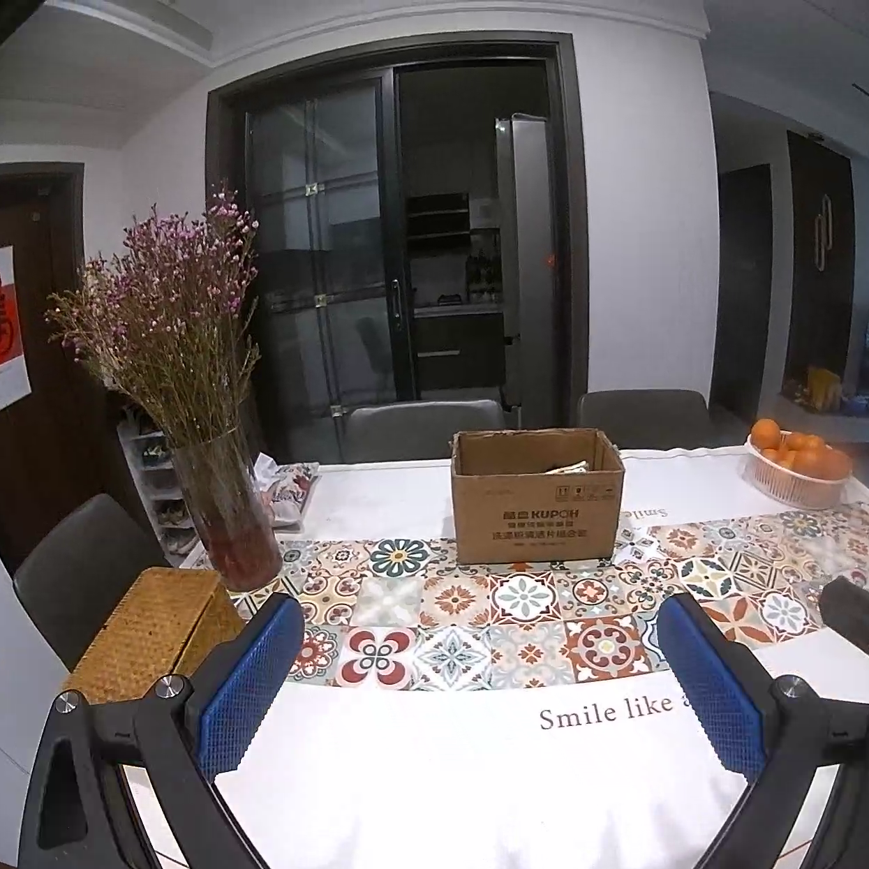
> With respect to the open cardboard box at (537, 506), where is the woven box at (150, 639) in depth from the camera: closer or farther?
Closer.
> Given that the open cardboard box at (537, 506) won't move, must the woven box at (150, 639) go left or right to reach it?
Right.
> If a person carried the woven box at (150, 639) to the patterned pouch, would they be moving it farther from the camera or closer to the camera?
Farther.
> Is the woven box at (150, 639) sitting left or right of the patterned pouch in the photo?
Left.
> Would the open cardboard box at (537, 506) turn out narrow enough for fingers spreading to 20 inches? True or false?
True.
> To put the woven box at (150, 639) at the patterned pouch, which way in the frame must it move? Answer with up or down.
Up.
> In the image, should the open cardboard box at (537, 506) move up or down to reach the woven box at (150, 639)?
Down.
